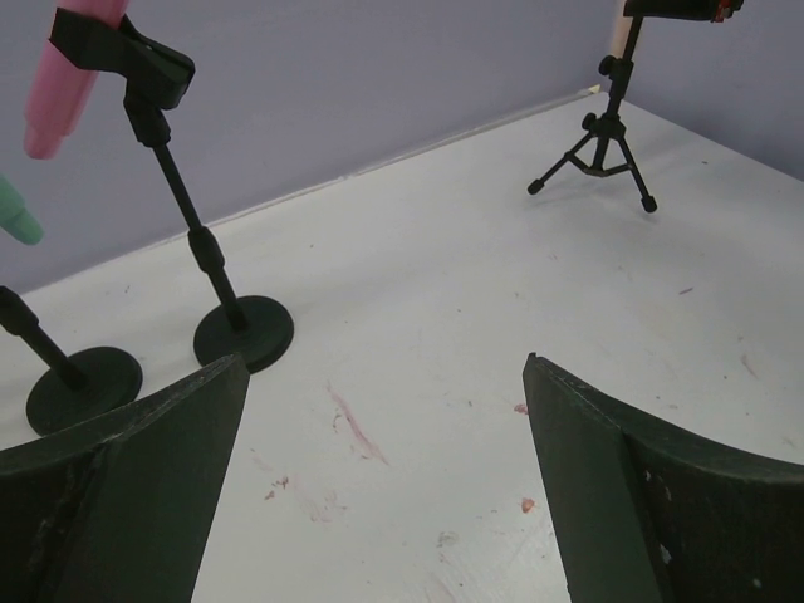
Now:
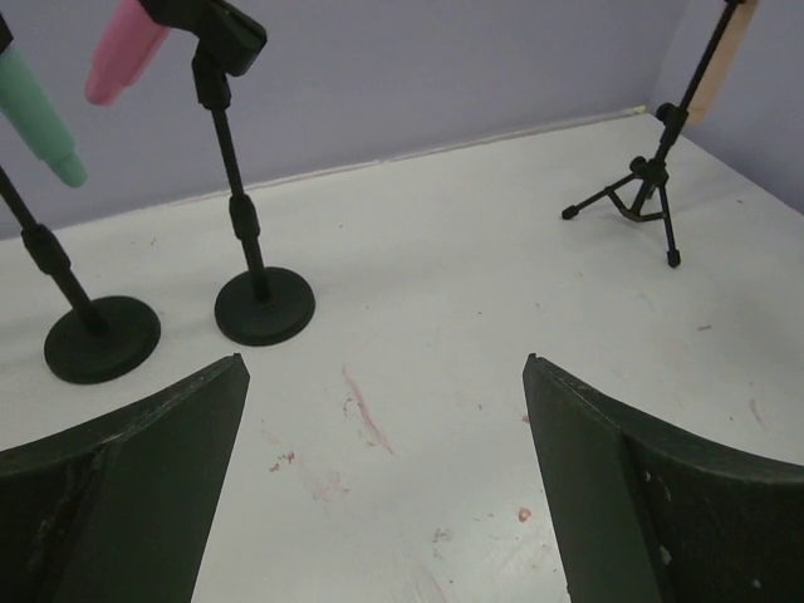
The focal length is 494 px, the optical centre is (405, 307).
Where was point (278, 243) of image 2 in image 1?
[250, 272]
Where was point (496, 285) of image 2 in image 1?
[473, 281]
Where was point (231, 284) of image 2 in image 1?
[207, 319]
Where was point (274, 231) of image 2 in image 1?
[245, 262]
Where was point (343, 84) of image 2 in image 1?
[294, 107]
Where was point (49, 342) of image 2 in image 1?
[30, 404]
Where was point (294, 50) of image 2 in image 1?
[239, 81]
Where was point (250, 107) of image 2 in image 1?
[205, 143]
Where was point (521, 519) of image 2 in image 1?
[525, 510]
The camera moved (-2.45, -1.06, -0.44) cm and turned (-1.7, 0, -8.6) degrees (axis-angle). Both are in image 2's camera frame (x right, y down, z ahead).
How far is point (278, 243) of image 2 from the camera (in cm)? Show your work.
Same point in image 1: (250, 272)
Lens distortion: small
Corrected for the turn = (250, 272) rotated by (1.7, 0, 8.6) degrees = (258, 234)
Disparity in x = 258 - 278 = -20 px
Pixels from centre = 258 - 405 = -147 px
Depth = (focal length · move right - pixels from centre · move ahead) / disparity = (494 · (-2.45) - (-147) · (-0.44)) / (-20) = (-1210.3 - 64.68) / (-20) = -1274.98 / (-20) = 63.7 cm
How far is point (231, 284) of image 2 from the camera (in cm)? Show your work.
Same point in image 1: (207, 319)
Lens distortion: small
Corrected for the turn = (207, 319) rotated by (1.7, 0, 8.6) degrees = (208, 275)
Disparity in x = 208 - 231 = -23 px
Pixels from centre = 208 - 405 = -197 px
Depth = (focal length · move right - pixels from centre · move ahead) / disparity = (494 · (-2.45) - (-197) · (-0.44)) / (-23) = (-1210.3 - 86.68) / (-23) = -1296.98 / (-23) = 56.4 cm
